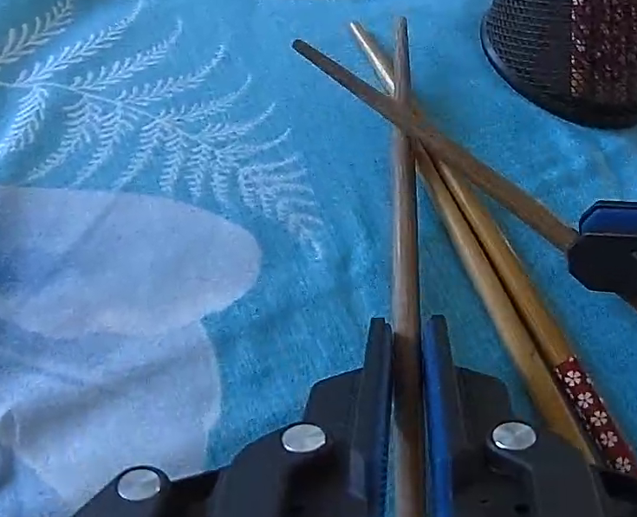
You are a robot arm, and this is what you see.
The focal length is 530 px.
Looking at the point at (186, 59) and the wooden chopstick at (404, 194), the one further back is the point at (186, 59).
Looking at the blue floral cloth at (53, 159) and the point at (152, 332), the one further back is the blue floral cloth at (53, 159).
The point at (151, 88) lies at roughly 173 millimetres from the camera.
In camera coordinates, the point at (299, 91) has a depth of 175 millimetres.
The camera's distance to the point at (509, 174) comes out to 162 millimetres.
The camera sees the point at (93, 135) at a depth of 162 millimetres.
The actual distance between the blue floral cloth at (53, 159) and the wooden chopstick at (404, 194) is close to 113 millimetres.
